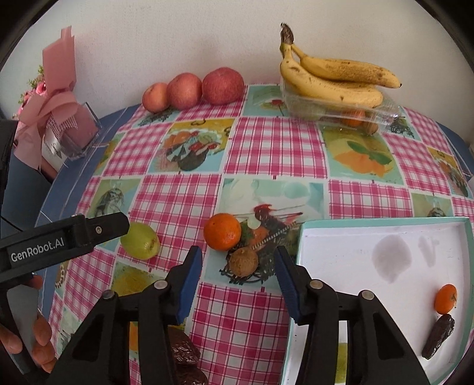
The breadth of the smooth round tangerine at column 222, row 232 is about 34 millimetres.
Measured from the camera, the smooth round tangerine at column 222, row 232 is 158 millimetres away.
